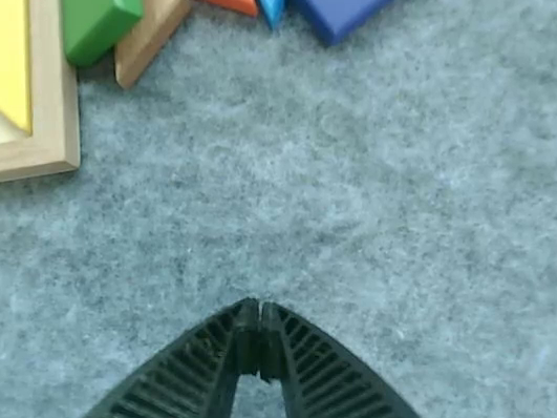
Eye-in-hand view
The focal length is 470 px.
### Find the distance between the tray seen at column 50, row 96 and the camera.
a: 15.0 centimeters
b: 9.2 centimeters
c: 5.6 centimeters
d: 24.7 centimeters
a: 15.0 centimeters

### Under 8 centimeters from the camera, the spot at pixel column 354, row 328?
a: No
b: Yes
a: No

### camera to the spot at pixel column 54, row 355 distance pls
a: 14.5 centimeters
b: 5.5 centimeters
c: 8.9 centimeters
a: 14.5 centimeters

### between the spot at pixel column 221, row 90 and the spot at pixel column 555, row 348 which is further from camera
a: the spot at pixel column 555, row 348
b: the spot at pixel column 221, row 90
b: the spot at pixel column 221, row 90

